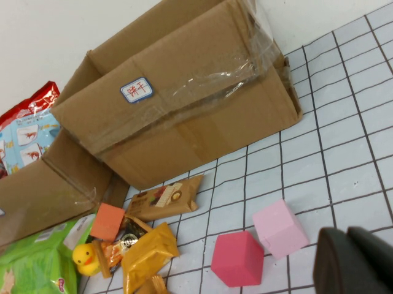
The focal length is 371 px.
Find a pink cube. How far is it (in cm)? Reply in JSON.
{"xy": [279, 228], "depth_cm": 34.2}
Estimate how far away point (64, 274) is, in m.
0.48
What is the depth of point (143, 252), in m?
0.44
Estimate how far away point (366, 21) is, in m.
0.55
